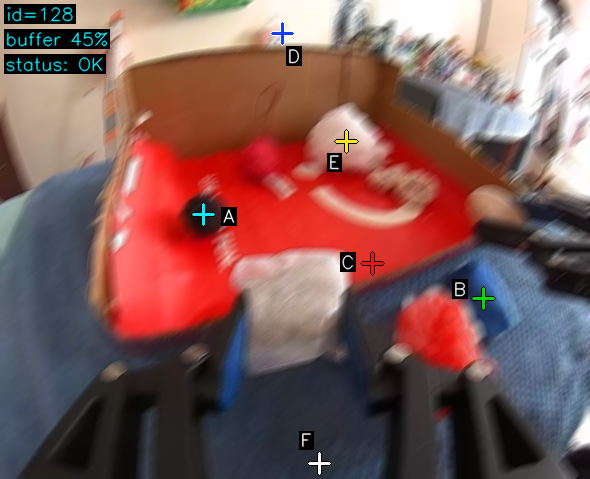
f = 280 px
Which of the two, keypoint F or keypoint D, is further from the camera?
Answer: keypoint D
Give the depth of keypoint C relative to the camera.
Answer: approx. 22.2 centimeters
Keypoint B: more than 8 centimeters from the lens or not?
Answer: yes
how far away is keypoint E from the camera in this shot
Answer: approx. 29.3 centimeters
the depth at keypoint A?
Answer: approx. 21.0 centimeters
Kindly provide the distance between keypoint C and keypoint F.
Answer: approx. 15.7 centimeters
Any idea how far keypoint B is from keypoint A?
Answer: approx. 24.2 centimeters
